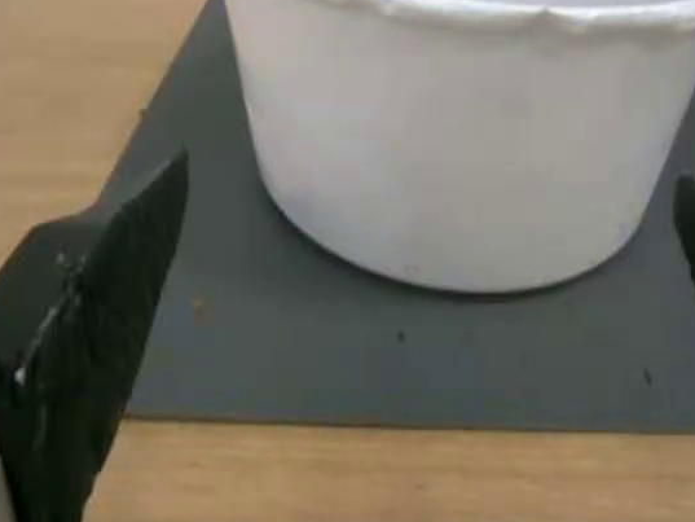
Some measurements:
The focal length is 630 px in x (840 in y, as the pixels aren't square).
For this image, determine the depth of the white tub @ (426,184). 21.6 centimetres
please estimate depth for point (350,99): 20.7 centimetres
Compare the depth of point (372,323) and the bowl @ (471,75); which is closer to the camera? the bowl @ (471,75)
